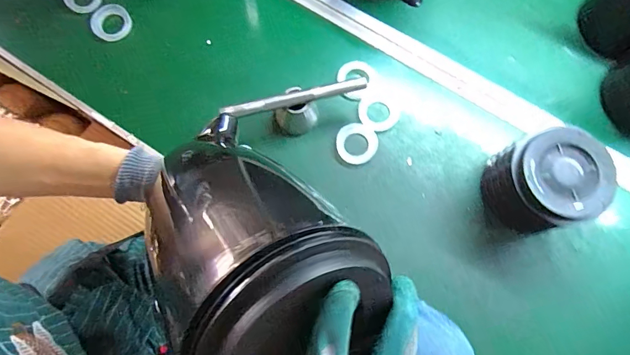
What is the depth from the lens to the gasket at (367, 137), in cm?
58.2
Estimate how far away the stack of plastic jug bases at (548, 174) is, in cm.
51.6
